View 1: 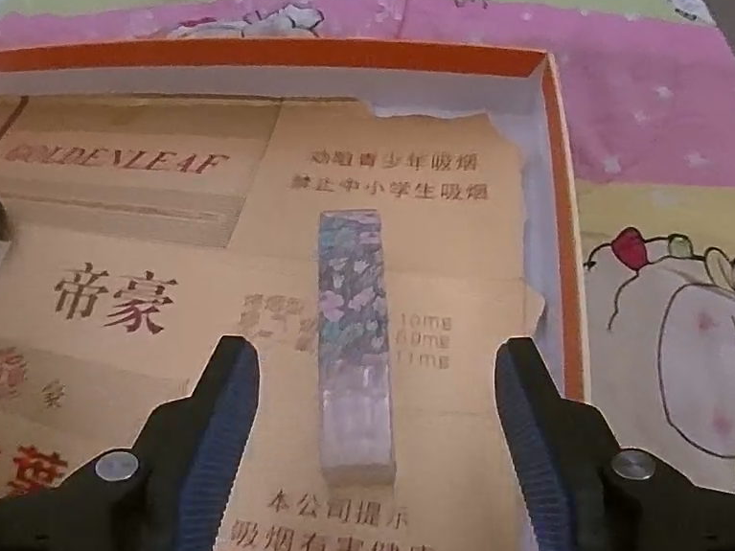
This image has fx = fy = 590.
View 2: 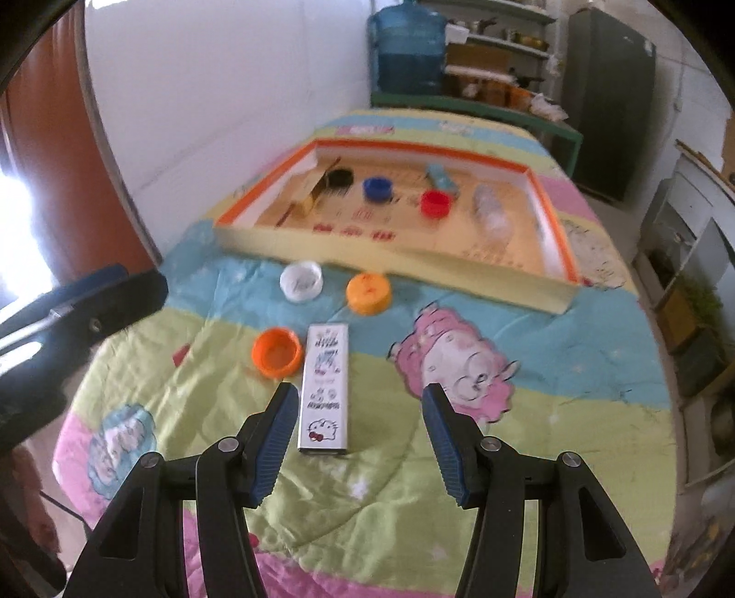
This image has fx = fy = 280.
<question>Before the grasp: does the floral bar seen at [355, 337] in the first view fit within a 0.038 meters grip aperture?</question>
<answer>yes</answer>
